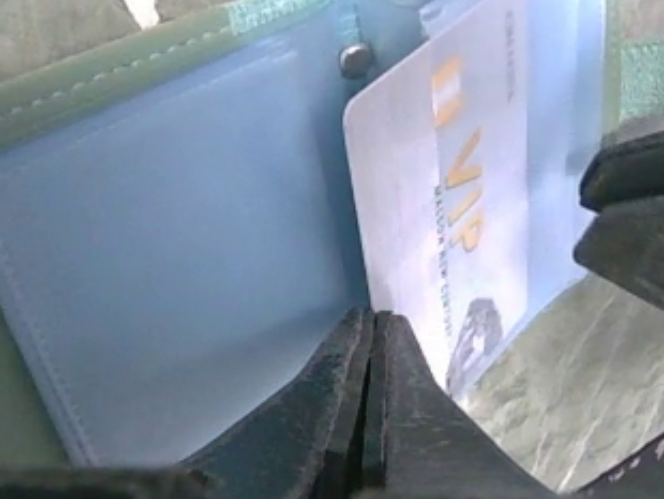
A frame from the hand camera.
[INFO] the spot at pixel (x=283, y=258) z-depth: 14.9 centimetres
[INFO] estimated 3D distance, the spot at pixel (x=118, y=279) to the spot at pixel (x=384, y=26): 6.2 centimetres
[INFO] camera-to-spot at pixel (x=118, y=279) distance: 12.6 centimetres
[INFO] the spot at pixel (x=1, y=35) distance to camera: 11.2 centimetres
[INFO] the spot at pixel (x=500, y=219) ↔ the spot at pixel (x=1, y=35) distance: 10.4 centimetres
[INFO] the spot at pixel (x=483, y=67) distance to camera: 16.0 centimetres
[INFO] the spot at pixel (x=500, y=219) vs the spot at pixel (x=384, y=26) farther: the spot at pixel (x=500, y=219)
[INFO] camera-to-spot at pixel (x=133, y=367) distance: 13.3 centimetres
